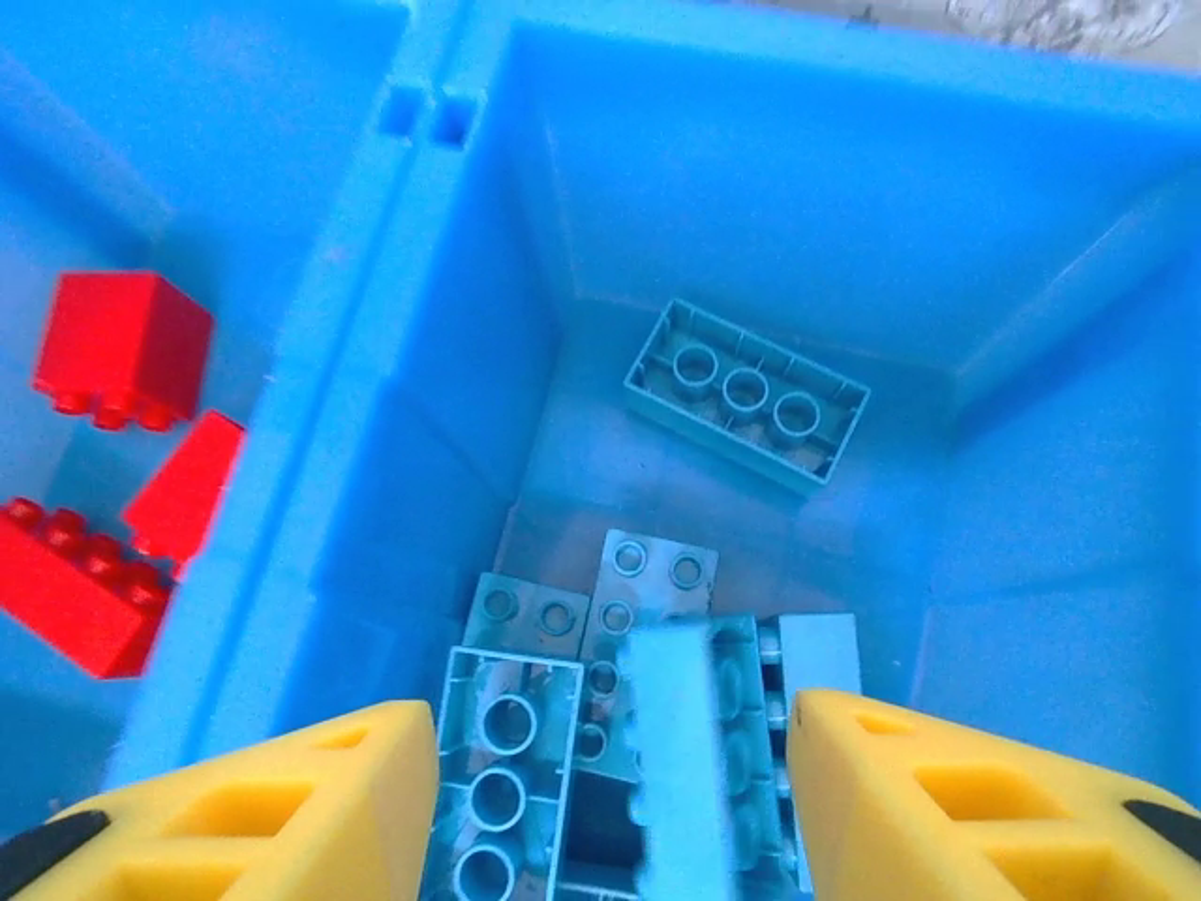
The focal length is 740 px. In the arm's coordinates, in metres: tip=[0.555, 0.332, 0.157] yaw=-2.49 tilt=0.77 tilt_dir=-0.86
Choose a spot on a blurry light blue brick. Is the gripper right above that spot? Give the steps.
Blurry light blue brick: pixel (676, 791)
Where the gripper would land: (630, 717)
Gap right in the image ≈ 0.009 m
Gap up in the image ≈ -0.014 m
Image right, in the arm's axes = (cos(yaw), sin(yaw)) = (cos(-2.49), sin(-2.49)) = (-0.795, -0.606)
Image up, in the arm's axes = (-sin(yaw), cos(yaw)) = (0.606, -0.795)
Move = gap right × image right + gap up × image up = 0.009 × (-0.795, -0.606) + (-0.014) × (0.606, -0.795) = (-0.016, 0.006) m
Goal = tip + move = (0.555, 0.332) + (-0.016, 0.006) = (0.539, 0.338) m
Distance to move = √((-0.016)² + 0.006²) = 0.017 m
Lined up (within 0.02 m)? 0.017 < 0.02, so yes
